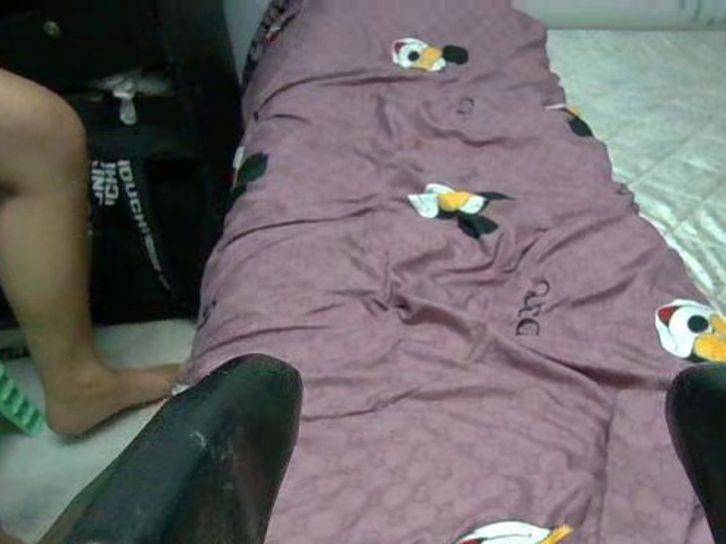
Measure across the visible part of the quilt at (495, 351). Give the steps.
Actual span ≈ 44.1 cm
Endpoints: (192, 351), (665, 351)
Span in pixels = 665 - 192 = 473 px
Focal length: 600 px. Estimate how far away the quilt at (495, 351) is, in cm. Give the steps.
Depth = focal length * actual span / span in pixels = 600 * 44.1 / 473 = 55.9 cm
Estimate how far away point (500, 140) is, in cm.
81.9
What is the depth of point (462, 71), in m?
1.007
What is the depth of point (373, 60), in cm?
98.0
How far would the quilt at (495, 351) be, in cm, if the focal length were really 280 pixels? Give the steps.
Depth = focal length * actual span / span in pixels = 280 * 44.1 / 473 = 26.1 cm
